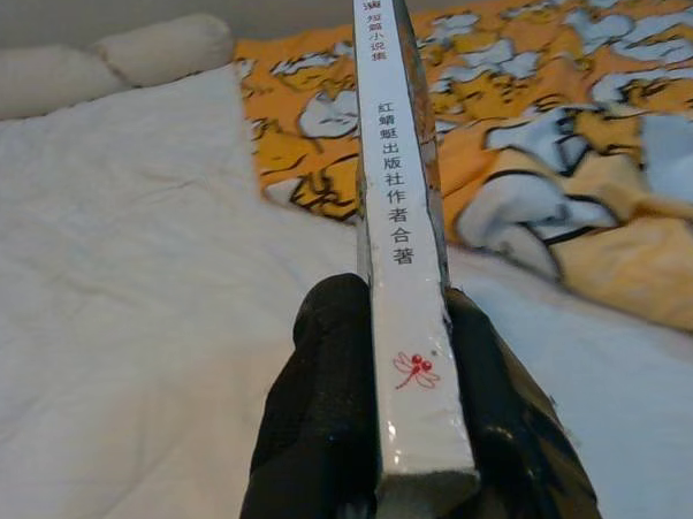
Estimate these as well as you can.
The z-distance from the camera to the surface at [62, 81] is 100 cm.
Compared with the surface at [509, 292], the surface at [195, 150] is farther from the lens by 34 cm.
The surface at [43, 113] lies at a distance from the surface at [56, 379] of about 84 cm.
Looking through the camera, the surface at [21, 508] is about 30 cm away.
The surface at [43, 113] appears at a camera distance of 100 cm.
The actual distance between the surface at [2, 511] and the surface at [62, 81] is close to 96 cm.
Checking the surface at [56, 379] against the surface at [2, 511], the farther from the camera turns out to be the surface at [56, 379].
